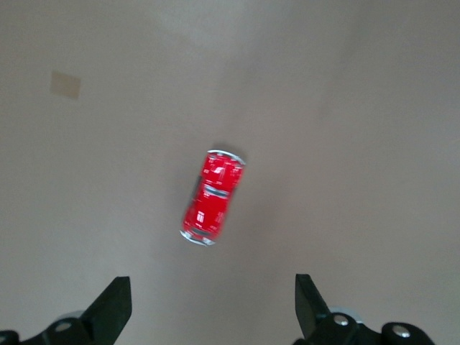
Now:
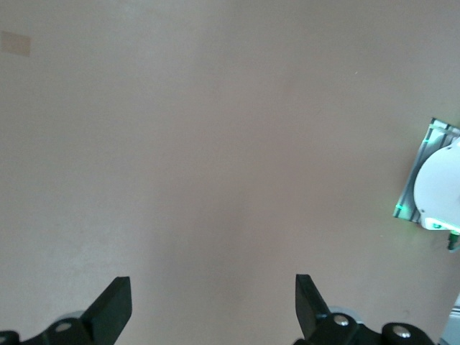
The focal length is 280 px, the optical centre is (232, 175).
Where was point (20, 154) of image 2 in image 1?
[54, 202]
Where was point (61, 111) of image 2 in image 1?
[102, 161]
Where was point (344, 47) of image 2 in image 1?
[446, 109]
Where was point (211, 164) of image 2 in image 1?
[261, 233]
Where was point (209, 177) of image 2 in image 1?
[256, 247]
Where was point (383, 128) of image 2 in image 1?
out of view
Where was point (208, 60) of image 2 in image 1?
[274, 116]
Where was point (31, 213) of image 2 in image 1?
[59, 264]
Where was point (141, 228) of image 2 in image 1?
[172, 293]
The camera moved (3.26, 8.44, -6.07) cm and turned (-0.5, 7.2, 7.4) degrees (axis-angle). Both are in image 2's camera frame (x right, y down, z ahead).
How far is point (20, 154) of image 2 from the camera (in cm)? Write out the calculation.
Same point in image 1: (54, 202)
Lens distortion: small
With the camera's turn undone = (54, 202) rotated by (0.5, -7.2, -7.4) degrees = (6, 229)
Shift in y = 229 − 154 = 75 px
Pixels from centre = 229 − 175 = 54 px
Depth = (focal length × move down − pixels from centre × move ahead) ÷ shift = (280 × 8.44 − 54 × (-6.07)) ÷ 75 = (2363.2 − (-327.78)) ÷ 75 = 2690.98 ÷ 75 = 35.9 cm
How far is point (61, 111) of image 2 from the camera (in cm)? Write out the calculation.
Same point in image 1: (102, 161)
Lens distortion: small
With the camera's turn undone = (102, 161) rotated by (0.5, -7.2, -7.4) degrees = (55, 178)
Shift in y = 178 − 111 = 67 px
Pixels from centre = 178 − 175 = 3 px
Depth = (focal length × move down − pixels from centre × move ahead) ÷ shift = (280 × 8.44 − 3 × (-6.07)) ÷ 67 = (2363.2 − (-18.21)) ÷ 67 = 2381.41 ÷ 67 = 35.5 cm
